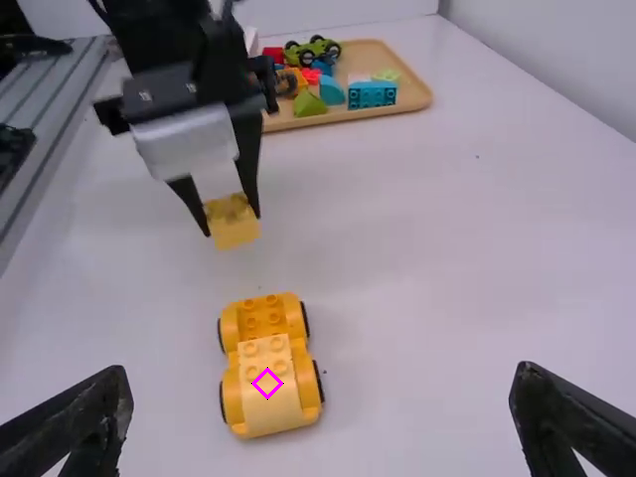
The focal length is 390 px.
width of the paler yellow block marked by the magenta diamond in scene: 0.05 metres
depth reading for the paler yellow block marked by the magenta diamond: 0.22 metres
